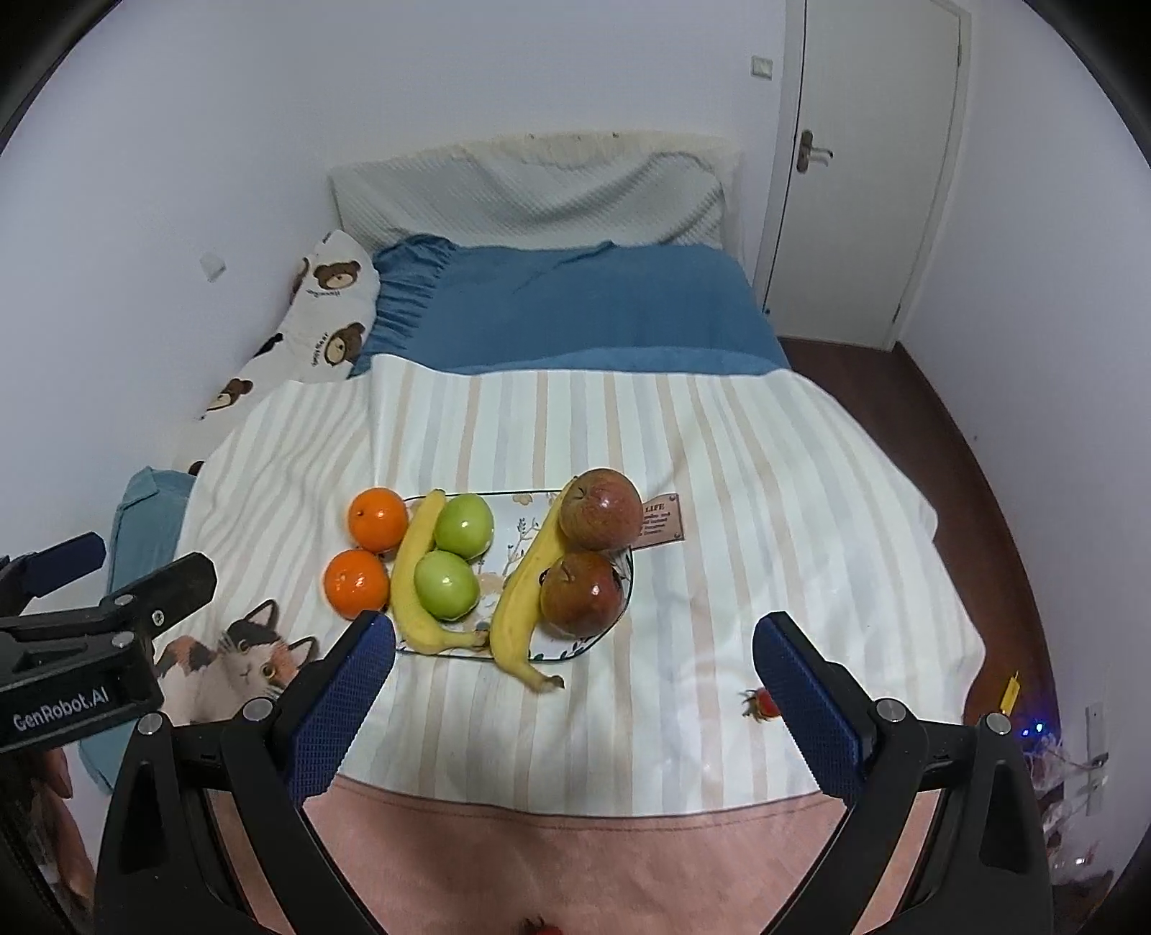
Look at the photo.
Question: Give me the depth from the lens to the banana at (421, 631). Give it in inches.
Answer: 13.9 in

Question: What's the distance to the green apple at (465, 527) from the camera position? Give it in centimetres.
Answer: 39.1 cm

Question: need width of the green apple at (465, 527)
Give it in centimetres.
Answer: 5.3 cm

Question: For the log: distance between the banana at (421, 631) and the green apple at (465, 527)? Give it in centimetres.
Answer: 10.1 cm

